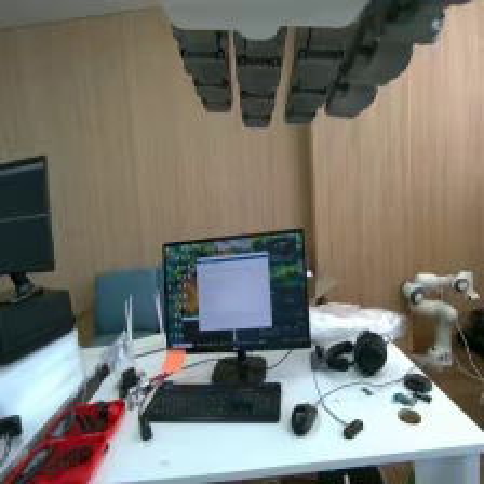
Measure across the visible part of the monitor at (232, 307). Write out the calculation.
Physical size ≈ 53.3 cm
Edges: (164, 311), (304, 303)
Size in the image = √((304 - 164)² + (311 - 303)²) = 140 px
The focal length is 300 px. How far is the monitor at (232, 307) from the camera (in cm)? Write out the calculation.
Distance from the camera = focal length × physical size / size in the image = 300 × 53.3 / 140 = 114.2 cm
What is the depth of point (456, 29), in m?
2.52
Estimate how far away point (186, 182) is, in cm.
275.4
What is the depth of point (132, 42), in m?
2.70
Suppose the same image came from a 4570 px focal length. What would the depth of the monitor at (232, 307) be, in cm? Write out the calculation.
Distance from the camera = focal length × physical size / size in the image = 4570 × 53.3 / 140 = 1739.9 cm
